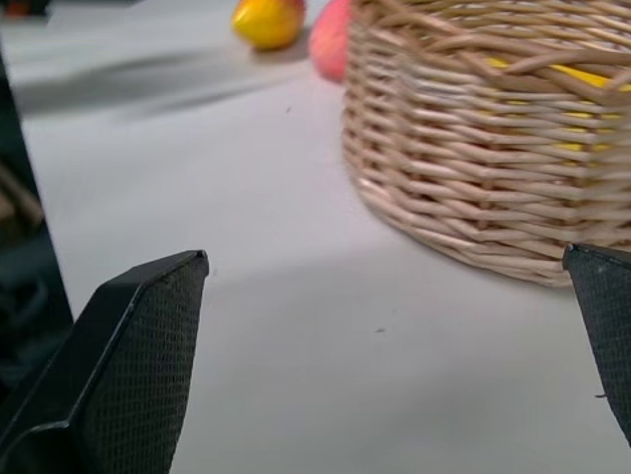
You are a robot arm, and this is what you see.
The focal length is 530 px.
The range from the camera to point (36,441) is 5 centimeters.
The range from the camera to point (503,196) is 20 centimeters.
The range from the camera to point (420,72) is 20 centimeters.
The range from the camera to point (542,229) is 21 centimeters.
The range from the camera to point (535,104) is 18 centimeters.
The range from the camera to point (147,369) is 7 centimeters.
